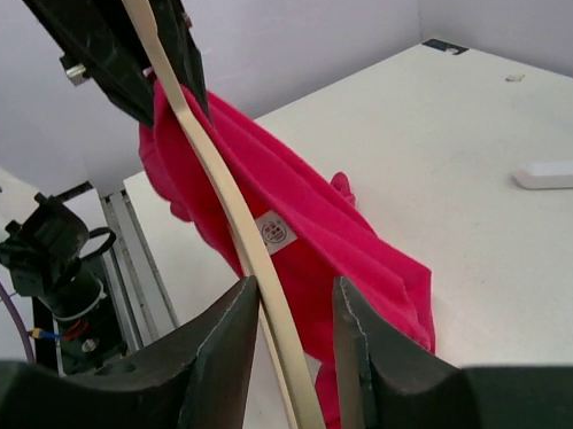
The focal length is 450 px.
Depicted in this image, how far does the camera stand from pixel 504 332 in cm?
39.9

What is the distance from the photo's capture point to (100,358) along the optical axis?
501 millimetres

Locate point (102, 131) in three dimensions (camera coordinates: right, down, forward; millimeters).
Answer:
(-313, -141, 794)

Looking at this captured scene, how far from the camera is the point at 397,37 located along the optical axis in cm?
96.3

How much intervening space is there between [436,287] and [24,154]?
677 mm

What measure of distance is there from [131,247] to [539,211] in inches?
21.57

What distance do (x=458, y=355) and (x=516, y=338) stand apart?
0.178ft

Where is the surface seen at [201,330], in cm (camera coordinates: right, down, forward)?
(-1.8, 2.5, 9.6)

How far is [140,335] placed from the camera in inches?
20.82

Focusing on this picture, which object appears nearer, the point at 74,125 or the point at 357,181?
the point at 357,181

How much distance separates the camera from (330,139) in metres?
0.745

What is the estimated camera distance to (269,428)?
39.0 cm

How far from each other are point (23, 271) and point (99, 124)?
37.1 centimetres

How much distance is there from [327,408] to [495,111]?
53.3 centimetres

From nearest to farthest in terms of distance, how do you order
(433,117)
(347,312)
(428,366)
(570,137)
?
(428,366)
(347,312)
(570,137)
(433,117)

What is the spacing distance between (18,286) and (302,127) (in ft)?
1.626

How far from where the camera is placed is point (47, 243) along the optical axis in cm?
48.4

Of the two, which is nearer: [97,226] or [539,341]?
[539,341]

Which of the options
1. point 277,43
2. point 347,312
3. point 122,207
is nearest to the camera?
point 347,312

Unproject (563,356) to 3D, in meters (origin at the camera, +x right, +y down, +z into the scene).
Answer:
(0.239, 0.122, 0.366)

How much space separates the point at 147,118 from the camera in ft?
0.827

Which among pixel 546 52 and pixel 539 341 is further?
pixel 546 52

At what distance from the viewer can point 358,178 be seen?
64.3 centimetres
